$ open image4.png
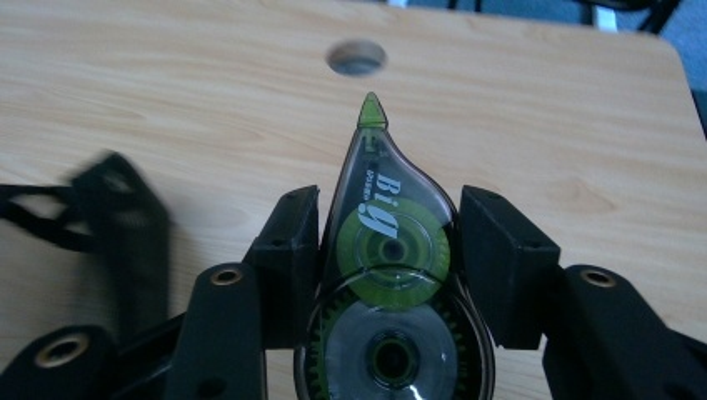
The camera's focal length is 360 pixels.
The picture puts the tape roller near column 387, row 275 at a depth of 82 millimetres.
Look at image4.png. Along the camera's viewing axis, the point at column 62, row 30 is 345 millimetres out.
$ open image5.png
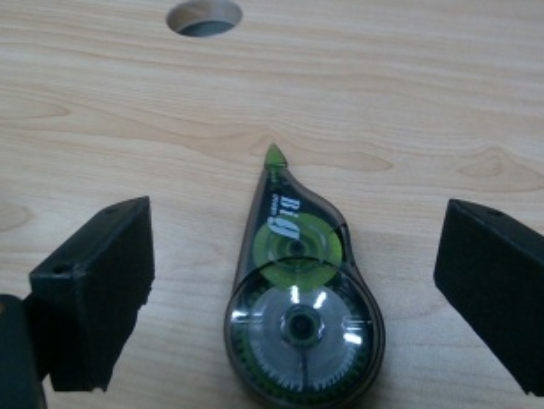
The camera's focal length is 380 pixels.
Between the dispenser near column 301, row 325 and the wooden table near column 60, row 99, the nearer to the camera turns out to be the dispenser.
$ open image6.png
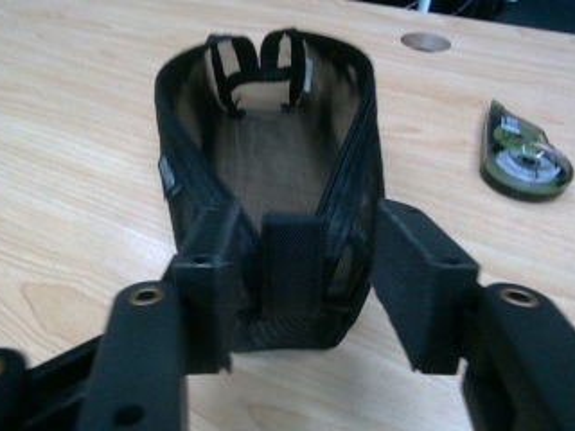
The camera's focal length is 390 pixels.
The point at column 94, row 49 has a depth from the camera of 380 millimetres.
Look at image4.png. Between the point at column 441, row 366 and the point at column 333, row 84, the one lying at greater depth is the point at column 333, row 84.
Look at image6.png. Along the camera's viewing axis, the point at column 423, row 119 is 302 millimetres out.
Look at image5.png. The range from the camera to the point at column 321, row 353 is 113 millimetres.
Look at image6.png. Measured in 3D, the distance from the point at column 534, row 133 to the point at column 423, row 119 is 73 millimetres.
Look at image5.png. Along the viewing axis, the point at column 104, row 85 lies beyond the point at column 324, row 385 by 97 millimetres.
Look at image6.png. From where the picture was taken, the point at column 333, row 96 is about 247 millimetres away.
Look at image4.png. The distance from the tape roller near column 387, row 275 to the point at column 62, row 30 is 428 millimetres.
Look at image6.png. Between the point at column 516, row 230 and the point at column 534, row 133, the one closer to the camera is the point at column 516, row 230.
